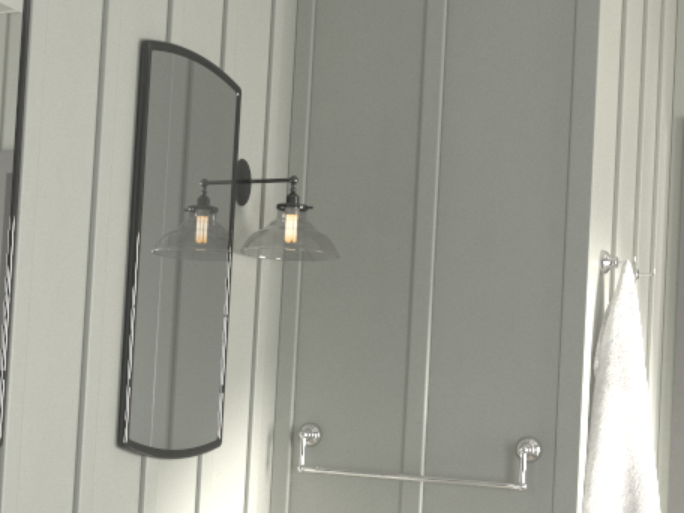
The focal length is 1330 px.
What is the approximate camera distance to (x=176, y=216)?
2.82 m

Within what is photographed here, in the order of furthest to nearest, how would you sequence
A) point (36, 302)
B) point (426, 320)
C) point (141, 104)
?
point (426, 320) → point (141, 104) → point (36, 302)

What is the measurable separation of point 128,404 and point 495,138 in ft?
3.67

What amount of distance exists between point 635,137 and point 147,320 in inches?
59.1

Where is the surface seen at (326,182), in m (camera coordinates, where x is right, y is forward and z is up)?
(-0.04, 3.34, 0.18)

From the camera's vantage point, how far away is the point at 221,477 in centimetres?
304

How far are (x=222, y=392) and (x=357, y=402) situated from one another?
39cm

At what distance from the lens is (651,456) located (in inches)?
123

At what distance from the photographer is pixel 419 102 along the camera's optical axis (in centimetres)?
327

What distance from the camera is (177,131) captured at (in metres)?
2.83

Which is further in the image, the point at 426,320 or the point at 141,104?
the point at 426,320

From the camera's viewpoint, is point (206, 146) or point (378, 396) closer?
point (206, 146)

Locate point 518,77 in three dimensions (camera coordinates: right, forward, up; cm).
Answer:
(41, 318, 41)

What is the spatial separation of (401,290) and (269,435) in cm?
49

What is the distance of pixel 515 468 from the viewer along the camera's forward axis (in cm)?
306

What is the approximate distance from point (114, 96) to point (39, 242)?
37cm

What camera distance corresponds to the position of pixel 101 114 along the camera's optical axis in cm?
257

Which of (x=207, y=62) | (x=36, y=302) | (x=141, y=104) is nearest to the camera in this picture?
(x=36, y=302)

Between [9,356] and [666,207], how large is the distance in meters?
2.31

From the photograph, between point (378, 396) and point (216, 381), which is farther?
point (378, 396)

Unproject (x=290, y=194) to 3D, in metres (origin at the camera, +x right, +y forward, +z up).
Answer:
(-0.12, 3.07, 0.14)

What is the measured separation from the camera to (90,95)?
8.38 ft

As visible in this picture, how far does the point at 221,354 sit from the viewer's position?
118 inches
